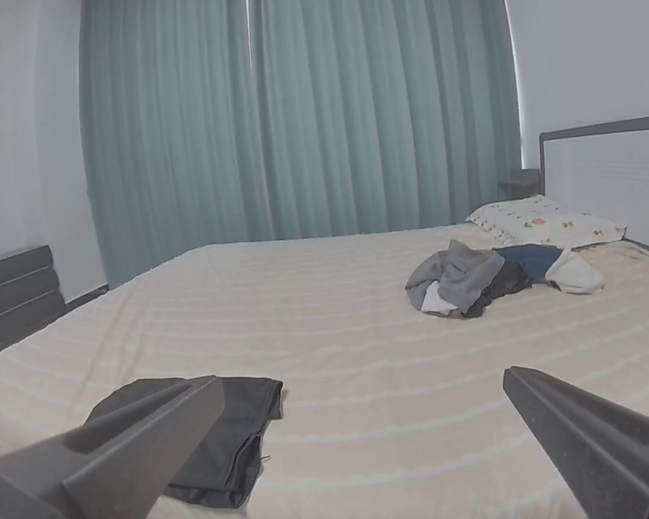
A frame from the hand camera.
**Question:** Less than 230 cm between the lens and the spot at pixel (450, 172)? Reply YES or NO.
**Answer:** YES

**Question:** Estimate the camera's range to the spot at pixel (500, 147). In cm, please. Just the number.
**Answer:** 168

**Question:** Camera distance of the spot at pixel (352, 221) (cm)? Just the number.
**Answer:** 197

